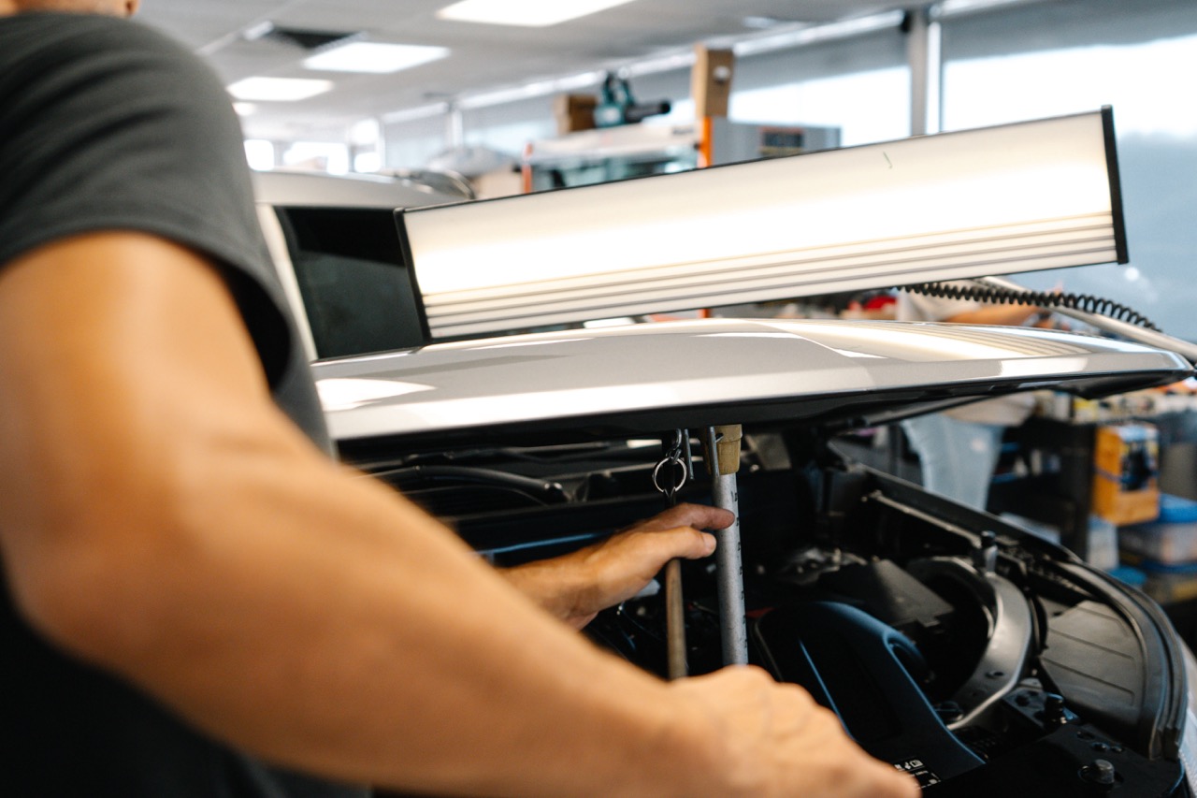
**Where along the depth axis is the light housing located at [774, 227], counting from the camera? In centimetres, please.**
127.4 cm

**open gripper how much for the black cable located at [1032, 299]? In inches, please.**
0.7 in

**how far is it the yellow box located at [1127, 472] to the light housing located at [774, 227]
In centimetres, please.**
305.5 cm

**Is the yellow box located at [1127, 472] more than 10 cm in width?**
yep

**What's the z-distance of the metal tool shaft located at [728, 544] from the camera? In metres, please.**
1.316 m

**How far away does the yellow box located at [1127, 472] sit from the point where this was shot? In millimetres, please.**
3891 mm

